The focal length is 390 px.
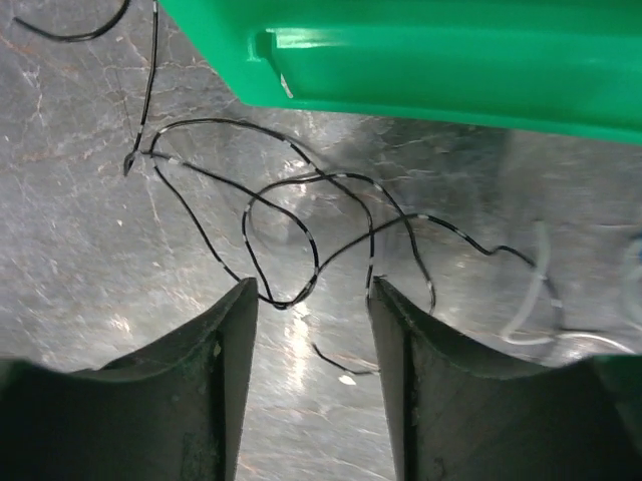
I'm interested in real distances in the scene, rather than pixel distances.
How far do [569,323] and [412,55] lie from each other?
0.12m

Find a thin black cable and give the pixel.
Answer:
(298,219)

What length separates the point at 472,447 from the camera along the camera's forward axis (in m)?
0.06

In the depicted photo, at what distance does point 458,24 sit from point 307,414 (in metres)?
0.21

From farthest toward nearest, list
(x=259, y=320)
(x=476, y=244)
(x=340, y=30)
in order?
1. (x=259, y=320)
2. (x=476, y=244)
3. (x=340, y=30)

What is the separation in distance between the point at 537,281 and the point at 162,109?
15.5 cm

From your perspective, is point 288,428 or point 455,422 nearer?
point 455,422

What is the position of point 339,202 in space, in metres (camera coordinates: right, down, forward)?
(0.008, -0.014, 0.149)

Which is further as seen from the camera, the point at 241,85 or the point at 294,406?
the point at 294,406

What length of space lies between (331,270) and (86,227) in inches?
5.00

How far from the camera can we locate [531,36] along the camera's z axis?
0.07 m

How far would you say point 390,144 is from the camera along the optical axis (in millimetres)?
132

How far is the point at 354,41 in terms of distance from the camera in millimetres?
77

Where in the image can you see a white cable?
[527, 311]

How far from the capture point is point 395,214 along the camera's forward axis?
145 millimetres

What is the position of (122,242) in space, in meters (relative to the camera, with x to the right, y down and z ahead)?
(-0.097, 0.000, 0.193)

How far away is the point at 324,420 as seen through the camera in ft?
0.73

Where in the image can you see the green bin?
(451,51)

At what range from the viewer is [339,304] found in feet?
0.57

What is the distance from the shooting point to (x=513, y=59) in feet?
0.24
